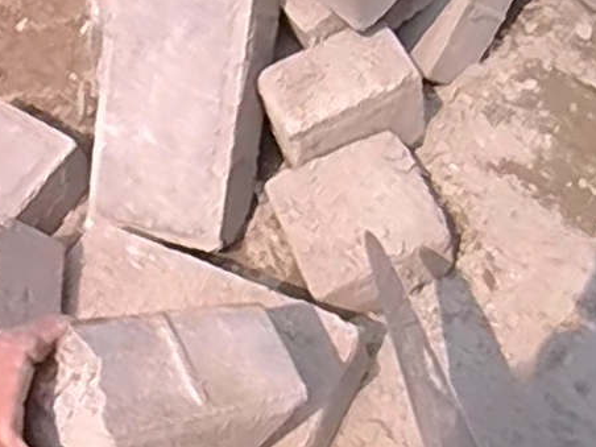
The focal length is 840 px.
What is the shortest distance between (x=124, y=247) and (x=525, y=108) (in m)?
0.33

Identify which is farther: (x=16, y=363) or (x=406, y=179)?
(x=406, y=179)

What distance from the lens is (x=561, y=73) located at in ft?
2.20

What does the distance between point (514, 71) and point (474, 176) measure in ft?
0.37

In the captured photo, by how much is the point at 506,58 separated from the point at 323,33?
17.8cm

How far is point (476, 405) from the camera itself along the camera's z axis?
0.54 meters

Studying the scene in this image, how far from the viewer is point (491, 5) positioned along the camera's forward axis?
25.90 inches

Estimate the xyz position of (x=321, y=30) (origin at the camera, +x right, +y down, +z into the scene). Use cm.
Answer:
(1.8, -13.8, 61.1)

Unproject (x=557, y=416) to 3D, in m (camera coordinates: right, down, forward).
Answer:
(0.168, 0.125, 0.529)

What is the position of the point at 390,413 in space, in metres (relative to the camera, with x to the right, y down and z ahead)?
(0.063, 0.127, 0.559)

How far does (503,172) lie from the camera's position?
2.104 feet

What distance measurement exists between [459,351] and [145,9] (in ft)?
1.04

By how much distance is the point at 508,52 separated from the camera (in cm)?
69.9

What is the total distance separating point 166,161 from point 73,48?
224mm

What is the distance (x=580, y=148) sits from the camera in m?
0.63

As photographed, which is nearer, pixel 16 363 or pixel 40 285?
pixel 16 363

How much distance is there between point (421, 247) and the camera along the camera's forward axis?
1.852ft

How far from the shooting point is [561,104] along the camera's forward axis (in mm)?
658

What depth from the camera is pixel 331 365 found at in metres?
0.52

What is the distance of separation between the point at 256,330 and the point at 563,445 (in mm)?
221
